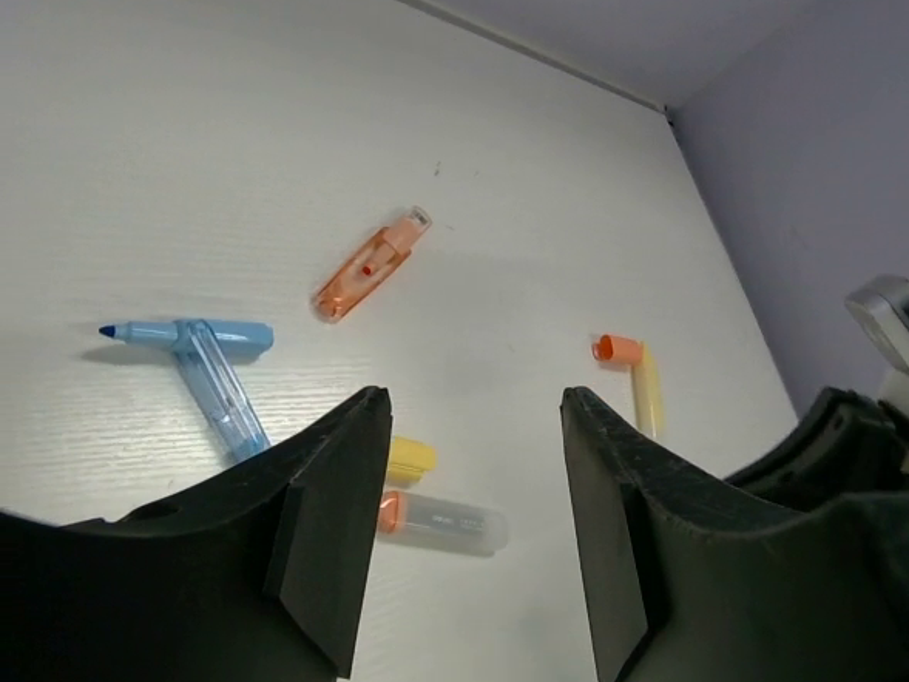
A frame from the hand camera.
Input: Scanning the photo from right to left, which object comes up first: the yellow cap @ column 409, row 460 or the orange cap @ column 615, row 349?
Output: the orange cap
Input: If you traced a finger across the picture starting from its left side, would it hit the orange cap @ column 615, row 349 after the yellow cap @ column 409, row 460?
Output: yes
